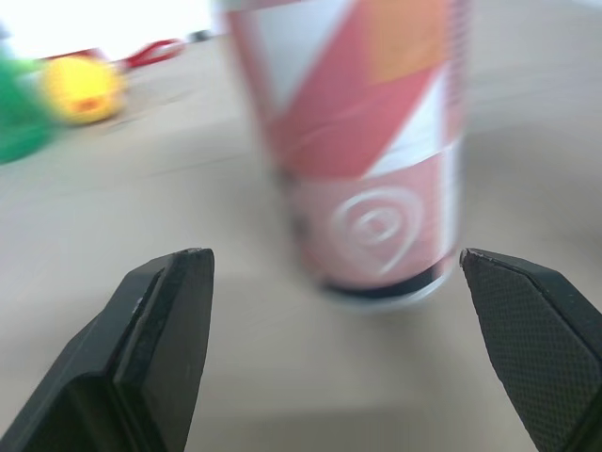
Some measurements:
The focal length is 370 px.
<question>Straight-line distance, the spot at pixel (280,95) to the spot at pixel (354,144)? [metres] Answer in a sentence.</question>
<answer>A straight line from the spot at pixel (280,95) to the spot at pixel (354,144) would be 0.021 m long.</answer>
<question>is the spot at pixel (571,417) further away than 0.094 m from cam</question>
<answer>no</answer>
<question>Compute the depth of the spot at pixel (173,324) in camera coordinates. [metres] Answer in a sentence.</question>
<answer>The spot at pixel (173,324) lies at roughly 0.068 m from the camera.</answer>
<question>How far off is the spot at pixel (280,95) from whoever took this picture? [metres] Answer in a sentence.</question>
<answer>From the lens, the spot at pixel (280,95) is about 0.087 m away.</answer>
<question>Now determine: the spot at pixel (354,144) or the spot at pixel (296,278), which is farther from the camera? Answer in a sentence.</question>
<answer>Comparing the spot at pixel (296,278) and the spot at pixel (354,144), the more distant object is the spot at pixel (296,278).</answer>
<question>I need to know if the spot at pixel (440,228) is closer than 0.2 m to the camera.</question>
<answer>yes</answer>
<question>I want to know how far the spot at pixel (571,417) is from the spot at pixel (322,192). [metres] Answer in a sentence.</question>
<answer>The straight-line distance between the spot at pixel (571,417) and the spot at pixel (322,192) is 0.070 m.</answer>
